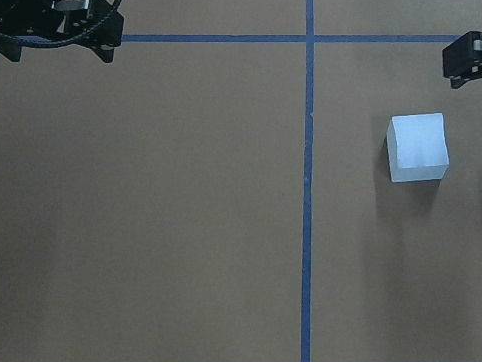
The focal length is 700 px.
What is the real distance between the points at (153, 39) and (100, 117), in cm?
12.1
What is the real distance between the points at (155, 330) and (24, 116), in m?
0.311
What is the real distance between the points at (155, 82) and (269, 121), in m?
0.153
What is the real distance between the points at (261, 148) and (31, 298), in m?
0.308
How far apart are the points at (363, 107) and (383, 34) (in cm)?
10.5
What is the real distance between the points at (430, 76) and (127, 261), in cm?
42.8
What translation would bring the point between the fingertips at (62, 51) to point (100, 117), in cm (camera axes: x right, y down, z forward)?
-2.4, 6.2, 18.8
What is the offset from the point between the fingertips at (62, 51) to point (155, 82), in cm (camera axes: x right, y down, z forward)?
3.9, 1.8, 20.6
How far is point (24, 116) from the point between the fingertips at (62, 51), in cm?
22.8
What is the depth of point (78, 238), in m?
0.802
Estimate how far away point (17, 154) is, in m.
0.837
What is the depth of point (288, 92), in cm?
87.2
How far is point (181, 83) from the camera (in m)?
0.875
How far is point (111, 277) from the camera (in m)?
0.791
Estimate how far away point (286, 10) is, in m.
0.915
